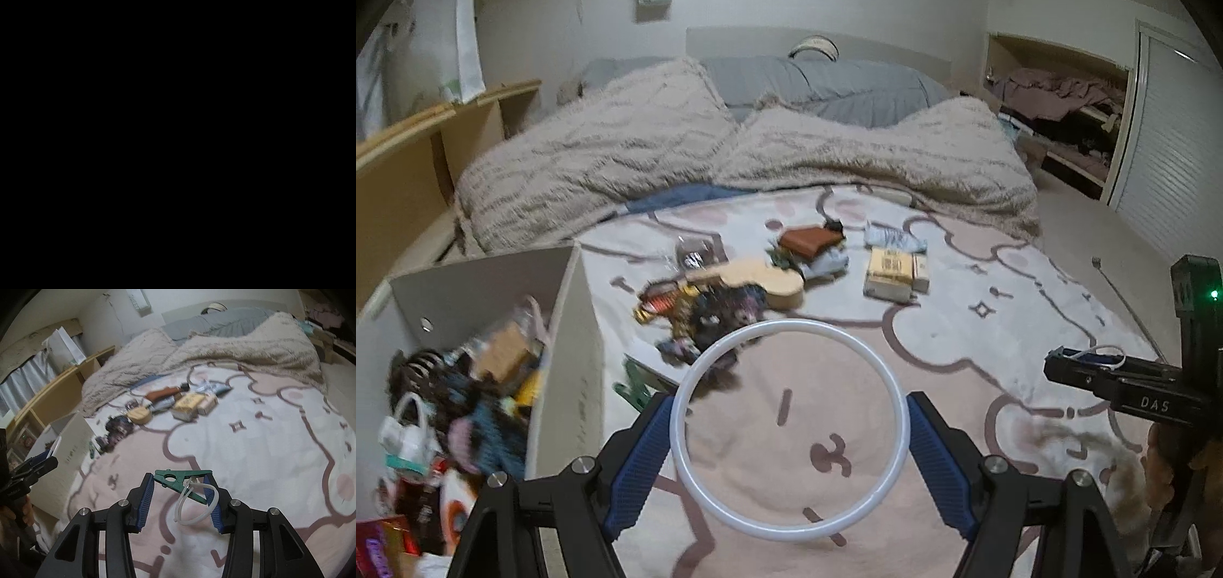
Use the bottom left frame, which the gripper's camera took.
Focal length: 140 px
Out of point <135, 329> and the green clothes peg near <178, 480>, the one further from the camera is point <135, 329>.
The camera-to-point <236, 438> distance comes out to 0.215 meters.
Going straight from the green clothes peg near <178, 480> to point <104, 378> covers 0.728 meters.
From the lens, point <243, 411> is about 0.255 meters away.
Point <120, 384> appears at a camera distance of 0.602 meters.
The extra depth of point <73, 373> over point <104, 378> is 0.167 meters.
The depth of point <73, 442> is 0.311 meters.
